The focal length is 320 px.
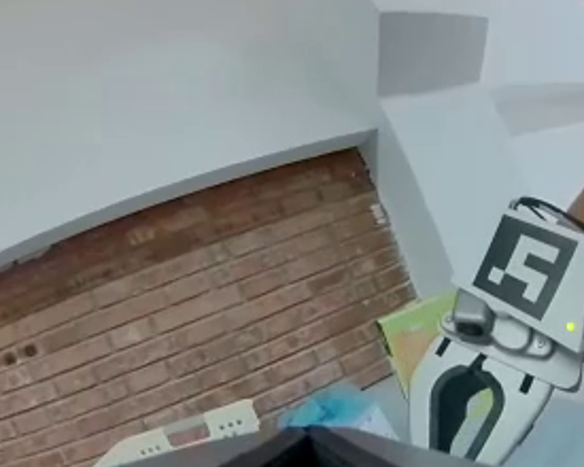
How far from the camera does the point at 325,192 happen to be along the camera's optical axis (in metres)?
0.92

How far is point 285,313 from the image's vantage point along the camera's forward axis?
818 millimetres

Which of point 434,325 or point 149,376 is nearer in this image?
point 434,325

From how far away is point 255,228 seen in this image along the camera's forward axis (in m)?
0.85

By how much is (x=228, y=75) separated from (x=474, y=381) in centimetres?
83.9

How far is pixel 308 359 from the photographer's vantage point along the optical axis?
0.80m

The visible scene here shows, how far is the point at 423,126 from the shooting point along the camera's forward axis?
796 mm

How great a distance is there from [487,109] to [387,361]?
81.5 cm

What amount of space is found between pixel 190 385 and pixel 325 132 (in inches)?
28.58

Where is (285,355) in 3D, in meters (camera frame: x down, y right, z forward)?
(0.317, -0.018, 0.792)

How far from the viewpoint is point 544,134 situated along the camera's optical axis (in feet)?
3.65

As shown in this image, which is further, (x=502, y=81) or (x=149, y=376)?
(x=502, y=81)

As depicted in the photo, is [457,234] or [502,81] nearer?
[457,234]

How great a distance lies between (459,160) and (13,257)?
1157mm

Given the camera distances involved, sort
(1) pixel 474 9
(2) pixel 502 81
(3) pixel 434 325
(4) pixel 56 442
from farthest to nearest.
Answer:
1. (2) pixel 502 81
2. (1) pixel 474 9
3. (4) pixel 56 442
4. (3) pixel 434 325

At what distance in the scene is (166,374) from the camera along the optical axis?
2.384 feet

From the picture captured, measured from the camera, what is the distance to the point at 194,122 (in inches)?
29.34

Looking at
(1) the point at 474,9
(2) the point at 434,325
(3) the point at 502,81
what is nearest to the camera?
(2) the point at 434,325

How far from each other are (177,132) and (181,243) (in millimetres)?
274

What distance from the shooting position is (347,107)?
835 millimetres

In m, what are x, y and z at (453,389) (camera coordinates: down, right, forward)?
(0.114, 0.120, 0.203)

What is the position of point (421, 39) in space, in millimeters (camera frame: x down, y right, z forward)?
(-501, 319, 730)

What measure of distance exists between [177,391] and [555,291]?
810 millimetres
